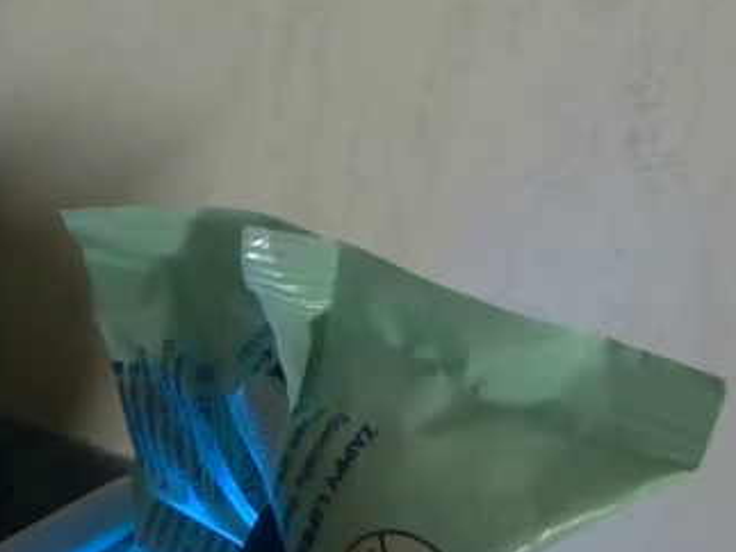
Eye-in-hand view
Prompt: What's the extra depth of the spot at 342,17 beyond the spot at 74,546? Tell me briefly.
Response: Estimated 0.051 meters.

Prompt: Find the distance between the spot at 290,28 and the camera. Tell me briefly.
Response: Approximately 0.164 meters.

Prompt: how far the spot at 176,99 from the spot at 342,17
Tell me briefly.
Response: That's roughly 0.044 meters.

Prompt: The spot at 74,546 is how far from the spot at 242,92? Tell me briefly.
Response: roughly 0.104 meters

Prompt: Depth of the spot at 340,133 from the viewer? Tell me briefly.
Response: Depth: 0.167 meters.

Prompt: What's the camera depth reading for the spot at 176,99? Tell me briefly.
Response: Its depth is about 0.173 meters.

